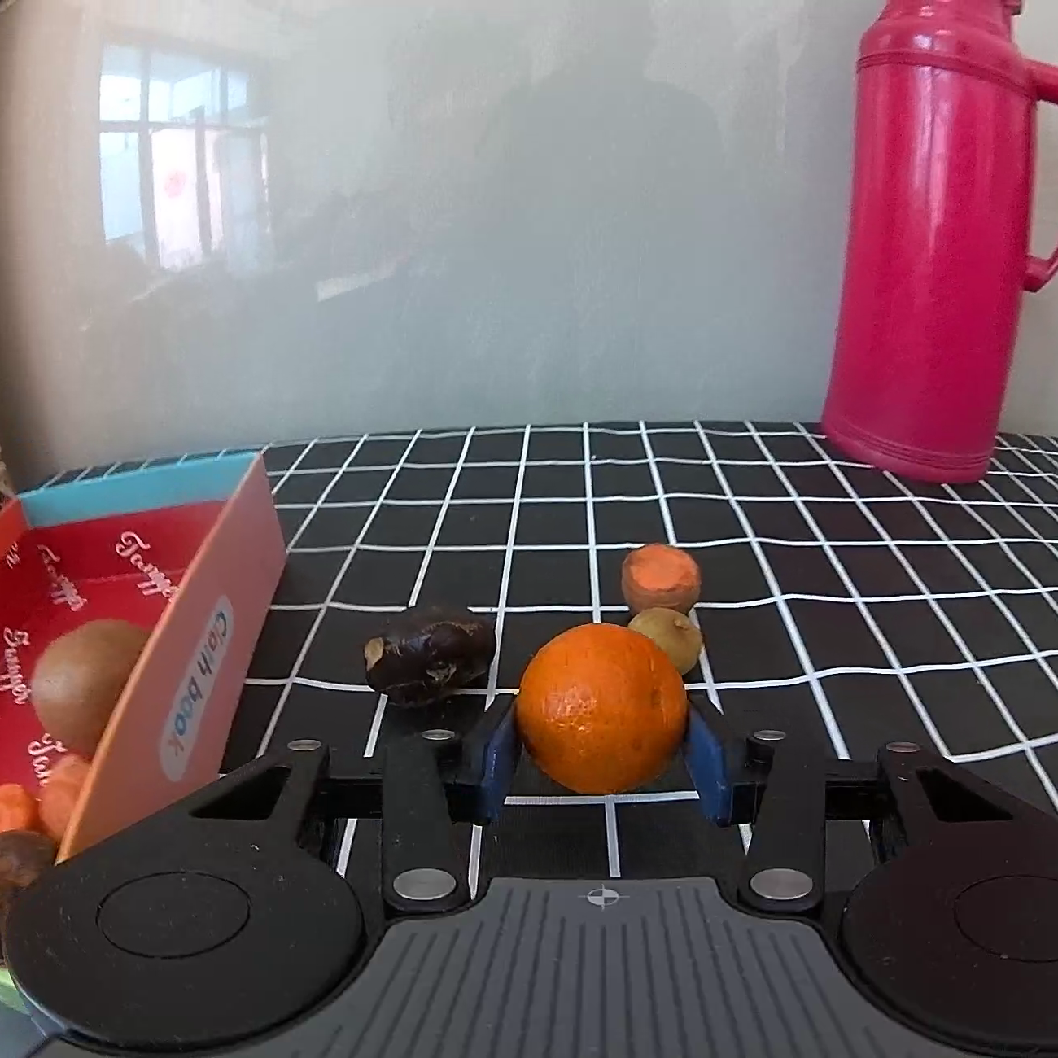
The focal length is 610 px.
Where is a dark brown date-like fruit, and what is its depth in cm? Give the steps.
Location: (431, 664)
Opposite edges: (407, 614), (449, 691)
Size in pixels = sqrt((449 - 407)**2 + (691 - 614)**2) = 88 px
Actual size ~ 2.8 cm
Distance from the camera = focal length * actual size / size in pixels = 610 * 2.8 / 88 = 19.4 cm
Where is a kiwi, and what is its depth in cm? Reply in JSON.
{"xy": [88, 682], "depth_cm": 14.1}
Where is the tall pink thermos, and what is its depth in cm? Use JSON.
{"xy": [941, 243], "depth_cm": 28.9}
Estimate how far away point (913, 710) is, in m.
0.198
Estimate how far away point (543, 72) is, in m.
0.313
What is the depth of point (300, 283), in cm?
37.6
